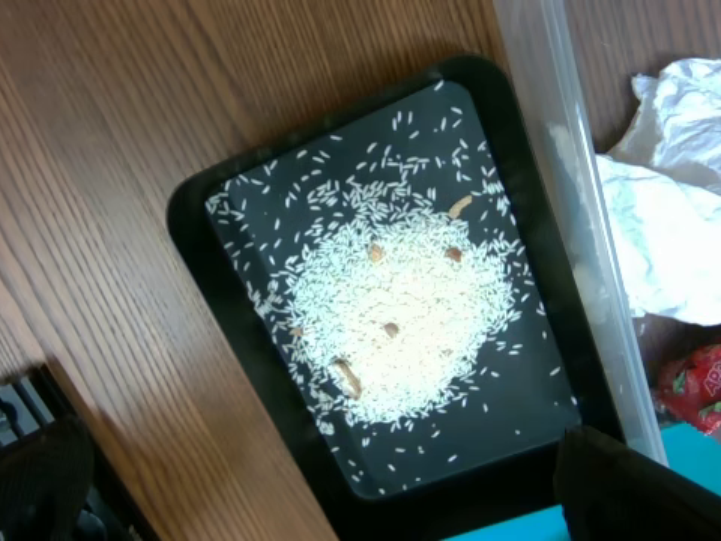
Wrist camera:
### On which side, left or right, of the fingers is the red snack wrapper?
right

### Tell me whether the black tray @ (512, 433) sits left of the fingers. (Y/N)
N

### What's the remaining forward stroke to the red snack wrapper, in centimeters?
14.5

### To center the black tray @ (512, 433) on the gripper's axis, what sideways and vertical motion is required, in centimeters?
right: 12.8, down: 17.4

